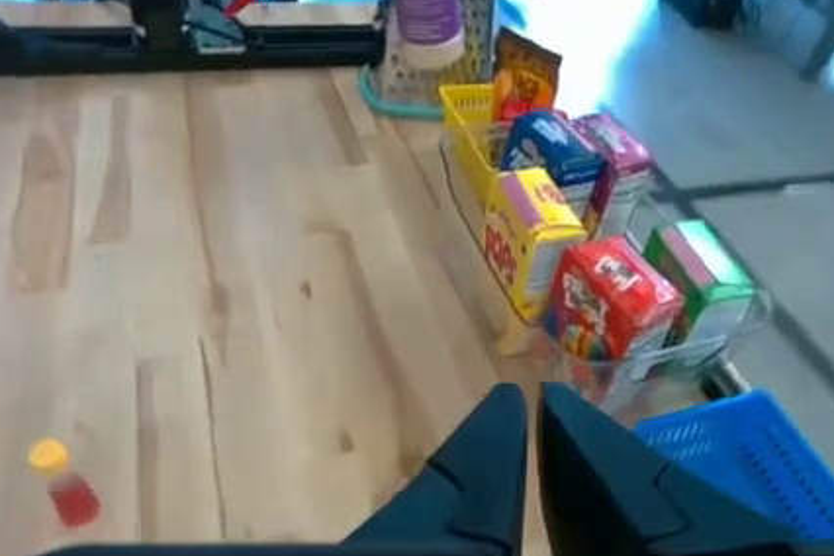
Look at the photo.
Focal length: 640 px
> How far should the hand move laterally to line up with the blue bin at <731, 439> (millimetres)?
right: 167 millimetres
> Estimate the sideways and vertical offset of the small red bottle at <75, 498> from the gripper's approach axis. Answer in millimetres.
left: 237 millimetres / down: 167 millimetres
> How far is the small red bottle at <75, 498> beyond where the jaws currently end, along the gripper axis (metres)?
roughly 0.196 metres
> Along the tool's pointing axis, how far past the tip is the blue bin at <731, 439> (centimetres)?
roughly 29.9 centimetres
